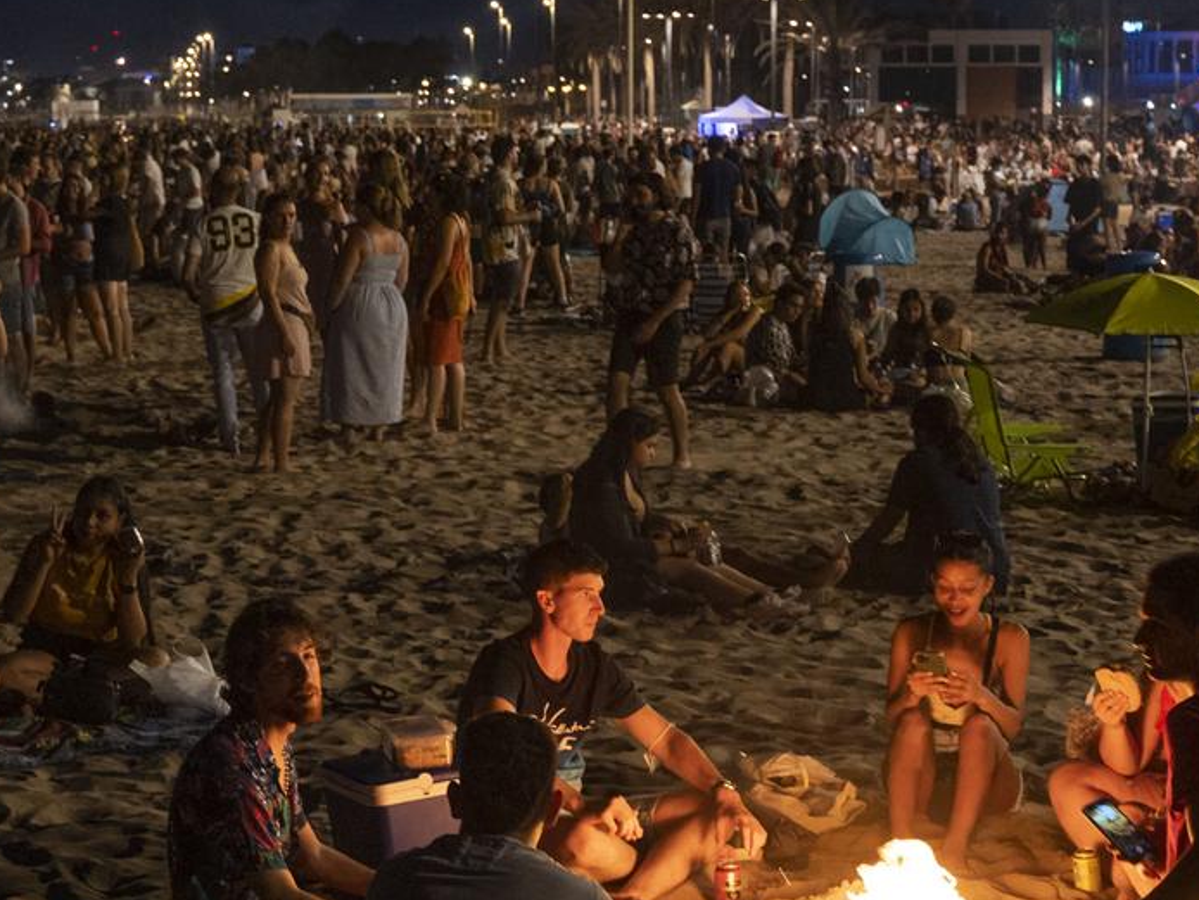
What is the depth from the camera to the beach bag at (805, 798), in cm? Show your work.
Edge pixels: (749, 756), (861, 811)
True size across the line of sight ~ 34.9 cm
Size in the image = sqrt((861 - 749)**2 + (811 - 756)**2) = 125 px
Focal length ~ 2340 px
Depth = focal length * true size / size in the image = 2340 * 34.9 / 125 = 653.3 cm
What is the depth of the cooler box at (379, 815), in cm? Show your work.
Edge pixels: (324, 805), (450, 805)
True size across the line of sight ~ 31.4 cm
Size in the image = 450 - 324 = 126 px
Depth = focal length * true size / size in the image = 2340 * 31.4 / 126 = 583.1 cm
